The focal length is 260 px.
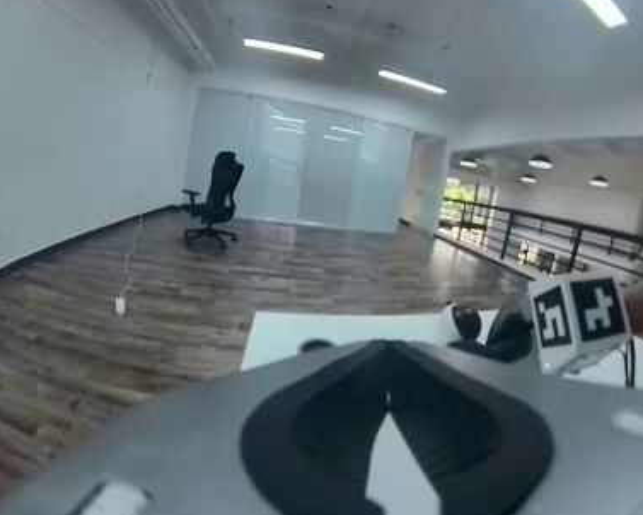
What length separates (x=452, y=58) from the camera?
10.598 feet

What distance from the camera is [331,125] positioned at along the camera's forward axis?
4287mm

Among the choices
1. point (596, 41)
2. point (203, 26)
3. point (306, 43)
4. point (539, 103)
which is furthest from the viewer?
point (306, 43)

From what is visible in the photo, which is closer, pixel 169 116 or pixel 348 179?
pixel 169 116

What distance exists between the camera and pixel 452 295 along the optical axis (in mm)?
2360

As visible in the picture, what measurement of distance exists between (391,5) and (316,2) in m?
1.10

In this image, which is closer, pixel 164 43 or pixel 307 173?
pixel 164 43

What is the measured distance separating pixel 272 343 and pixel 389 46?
4.81m

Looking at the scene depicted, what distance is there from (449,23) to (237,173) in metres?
3.55

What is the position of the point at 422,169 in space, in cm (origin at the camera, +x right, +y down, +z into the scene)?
(219.6, -194.2, 520.3)

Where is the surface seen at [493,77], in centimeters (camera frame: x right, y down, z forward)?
(301.2, -324.6, 330.0)

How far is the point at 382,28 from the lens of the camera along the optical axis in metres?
2.99

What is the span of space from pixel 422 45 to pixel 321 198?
3.22 meters

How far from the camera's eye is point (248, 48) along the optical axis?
12.242 feet

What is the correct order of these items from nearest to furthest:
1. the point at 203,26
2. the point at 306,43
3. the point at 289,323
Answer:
the point at 289,323 < the point at 203,26 < the point at 306,43

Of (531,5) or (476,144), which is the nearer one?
(531,5)

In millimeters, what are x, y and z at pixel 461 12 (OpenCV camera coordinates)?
(1678, -3190, 2137)

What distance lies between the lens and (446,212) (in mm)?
4824

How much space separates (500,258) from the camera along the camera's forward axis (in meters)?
3.60

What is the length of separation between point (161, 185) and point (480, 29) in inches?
209.02

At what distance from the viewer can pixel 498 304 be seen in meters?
2.20

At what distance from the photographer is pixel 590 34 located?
4.279ft

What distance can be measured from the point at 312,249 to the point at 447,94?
422.2cm
